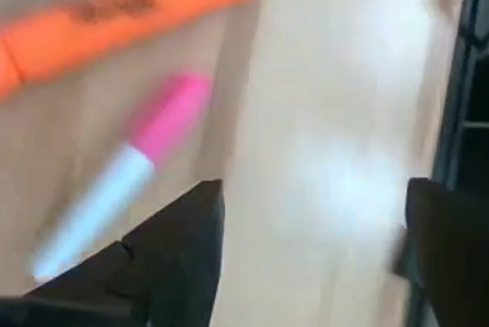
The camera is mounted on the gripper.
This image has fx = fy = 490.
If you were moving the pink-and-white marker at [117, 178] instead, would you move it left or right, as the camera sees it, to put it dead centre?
Right.

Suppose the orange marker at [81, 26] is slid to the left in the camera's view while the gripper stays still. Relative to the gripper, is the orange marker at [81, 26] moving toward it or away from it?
Away from it.

